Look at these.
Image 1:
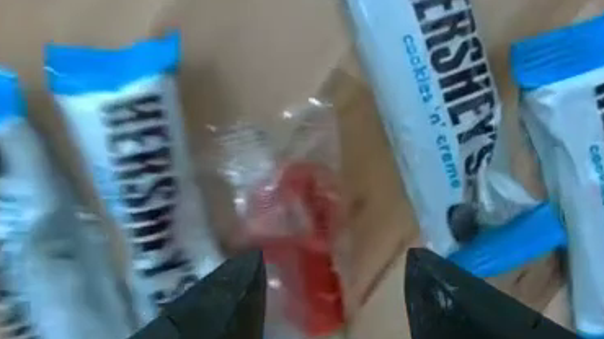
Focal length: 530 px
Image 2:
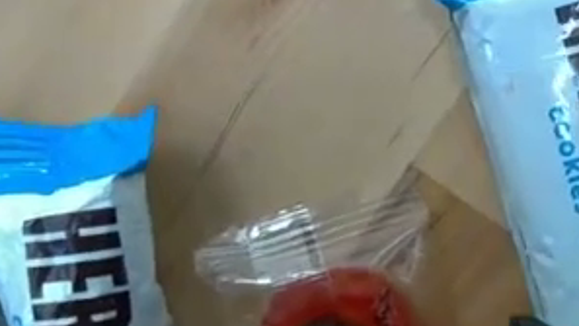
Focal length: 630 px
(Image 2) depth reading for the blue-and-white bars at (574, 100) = 8.6 cm
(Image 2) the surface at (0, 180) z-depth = 9.3 cm
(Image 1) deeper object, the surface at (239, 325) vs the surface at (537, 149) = the surface at (537, 149)
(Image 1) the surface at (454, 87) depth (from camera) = 12.6 cm
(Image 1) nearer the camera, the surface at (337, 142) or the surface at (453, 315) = the surface at (453, 315)
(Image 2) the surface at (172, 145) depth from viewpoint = 10.2 cm
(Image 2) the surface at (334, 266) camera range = 9.8 cm
